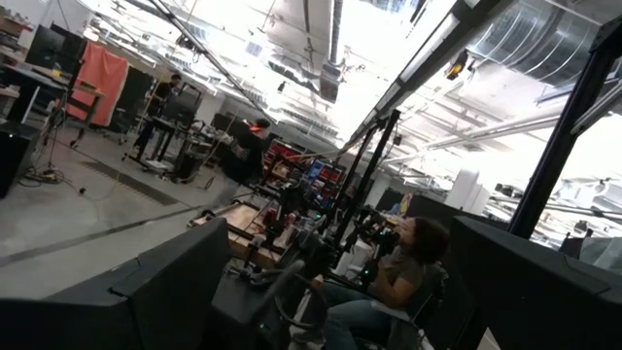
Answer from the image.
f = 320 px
[request] Depth estimate for pixel (473, 123), please.
(A) 4.53 metres
(B) 7.57 metres
[reply] (A) 4.53 metres
[request] How far does the camera sit from pixel (38, 135)?
(A) 7.47 metres
(B) 3.07 metres
(C) 1.97 metres
(D) 4.79 metres
[reply] (B) 3.07 metres
[request] In this picture, how far from the camera is pixel (78, 199)?
(A) 3.40 metres
(B) 2.13 metres
[reply] (A) 3.40 metres
[request] How much farther off is pixel (113, 93) than pixel (490, 311)?
(A) 3.32 metres
(B) 2.09 metres
(C) 5.29 metres
[reply] (C) 5.29 metres
[request] From where the camera sits, does pixel (180, 187) lie nearer than pixel (55, 232)?
(A) No
(B) Yes
[reply] (A) No
[request] Pixel (490, 311) is how far from pixel (55, 232)?
(A) 1.61 metres
(B) 3.40 metres
(C) 2.34 metres
[reply] (B) 3.40 metres
[request] Measure the straight-line distance from pixel (78, 199) to pixel (473, 123).
(A) 5.12 metres
(B) 12.53 metres
(C) 8.01 metres
[reply] (A) 5.12 metres
